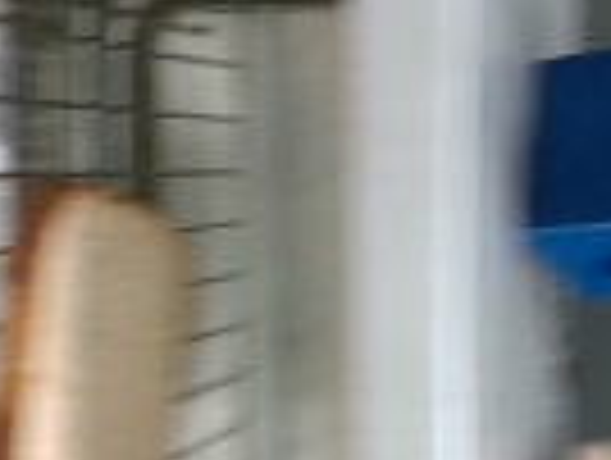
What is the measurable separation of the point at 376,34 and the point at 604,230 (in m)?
0.083

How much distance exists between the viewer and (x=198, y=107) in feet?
1.733

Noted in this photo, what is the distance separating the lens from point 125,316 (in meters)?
0.362

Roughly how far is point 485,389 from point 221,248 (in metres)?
0.235

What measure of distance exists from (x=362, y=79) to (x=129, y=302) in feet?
0.351

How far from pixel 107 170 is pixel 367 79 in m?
0.225

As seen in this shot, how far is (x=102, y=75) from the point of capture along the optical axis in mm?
498

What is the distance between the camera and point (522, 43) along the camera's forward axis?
1.160 feet

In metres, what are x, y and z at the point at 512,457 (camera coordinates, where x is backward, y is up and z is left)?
(-0.348, -0.057, -0.051)

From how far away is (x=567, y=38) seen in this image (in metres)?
0.435

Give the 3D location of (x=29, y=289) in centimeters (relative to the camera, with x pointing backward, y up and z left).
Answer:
(-31.7, -1.4, 6.3)

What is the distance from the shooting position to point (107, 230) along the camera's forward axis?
35.0 cm

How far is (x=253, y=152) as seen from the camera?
52.7 centimetres

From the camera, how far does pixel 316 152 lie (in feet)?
1.712

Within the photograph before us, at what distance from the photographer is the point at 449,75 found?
28.9cm

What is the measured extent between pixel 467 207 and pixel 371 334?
0.033m

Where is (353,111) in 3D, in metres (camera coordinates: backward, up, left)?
(-0.292, 0.024, -0.010)
